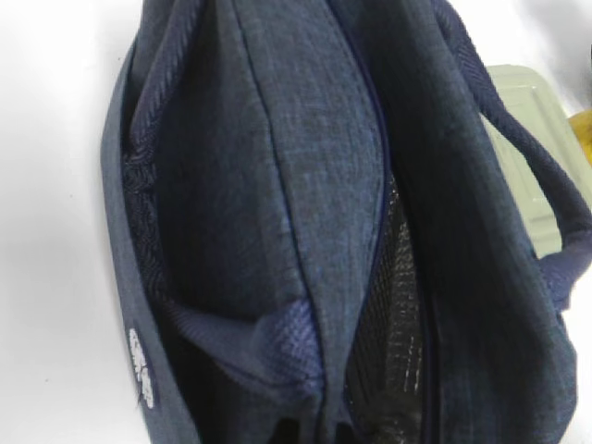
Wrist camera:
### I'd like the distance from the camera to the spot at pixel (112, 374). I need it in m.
~0.232m

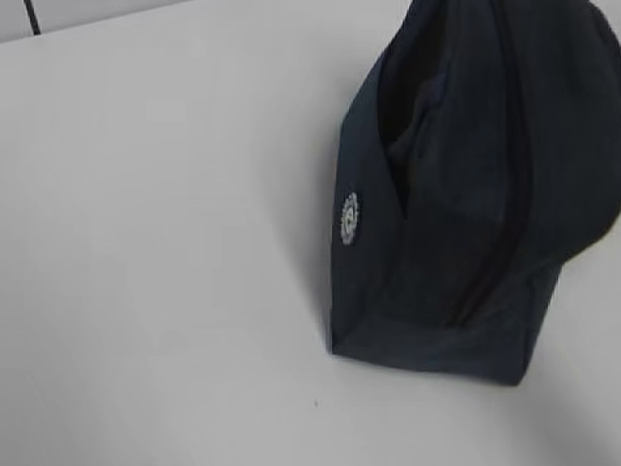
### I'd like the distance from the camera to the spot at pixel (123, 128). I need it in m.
~0.417m

